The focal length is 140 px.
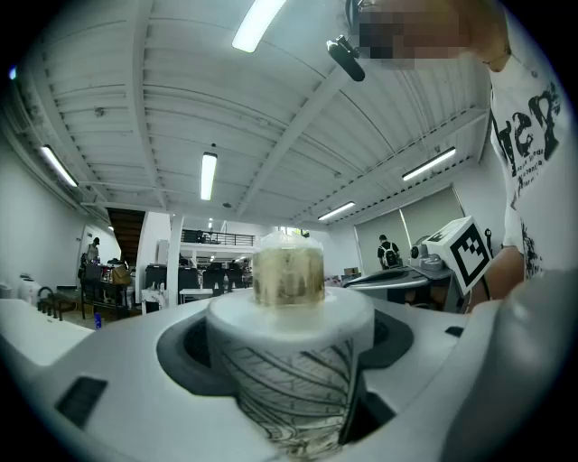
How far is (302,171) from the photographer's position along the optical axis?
8.751ft

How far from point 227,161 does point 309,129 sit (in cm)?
147.9

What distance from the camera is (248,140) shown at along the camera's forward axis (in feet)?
5.98

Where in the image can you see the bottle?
[289, 362]

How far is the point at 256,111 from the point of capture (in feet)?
4.60

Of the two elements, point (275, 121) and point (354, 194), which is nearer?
point (275, 121)

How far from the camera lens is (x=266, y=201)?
3.75 meters

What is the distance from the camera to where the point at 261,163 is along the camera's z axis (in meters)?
2.34

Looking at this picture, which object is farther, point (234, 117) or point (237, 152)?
point (237, 152)

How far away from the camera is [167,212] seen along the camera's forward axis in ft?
9.63

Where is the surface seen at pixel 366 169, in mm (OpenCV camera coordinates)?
(1721, -1361, 2668)

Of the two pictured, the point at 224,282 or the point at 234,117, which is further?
the point at 224,282

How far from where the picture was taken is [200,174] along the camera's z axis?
233.1cm

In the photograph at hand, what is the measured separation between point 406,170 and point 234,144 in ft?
12.94

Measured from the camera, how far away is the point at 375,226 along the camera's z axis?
4844 millimetres

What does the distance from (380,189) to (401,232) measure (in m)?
1.89

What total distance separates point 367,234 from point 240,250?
8.21 meters

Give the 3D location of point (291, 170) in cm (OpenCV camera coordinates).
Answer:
(4.4, -119.1, 262.1)
